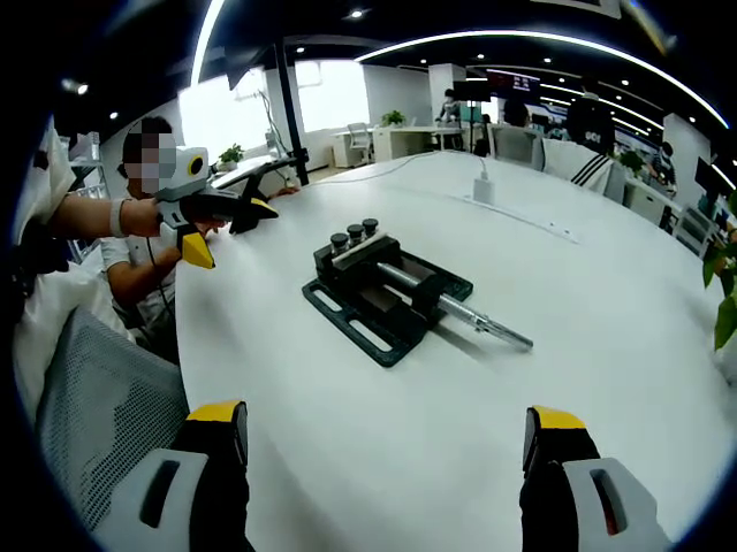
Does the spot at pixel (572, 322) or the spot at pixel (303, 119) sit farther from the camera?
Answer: The spot at pixel (303, 119) is the more distant one.
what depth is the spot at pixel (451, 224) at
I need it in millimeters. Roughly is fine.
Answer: I'd say 391 mm.
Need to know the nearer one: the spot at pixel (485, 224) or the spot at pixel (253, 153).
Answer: The spot at pixel (485, 224).
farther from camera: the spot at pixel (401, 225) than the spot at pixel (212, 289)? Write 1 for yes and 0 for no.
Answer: 1
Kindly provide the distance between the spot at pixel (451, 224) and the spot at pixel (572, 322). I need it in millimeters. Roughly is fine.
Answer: 254 mm
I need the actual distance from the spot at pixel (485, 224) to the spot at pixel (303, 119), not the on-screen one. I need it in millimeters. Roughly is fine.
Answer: ~4435 mm
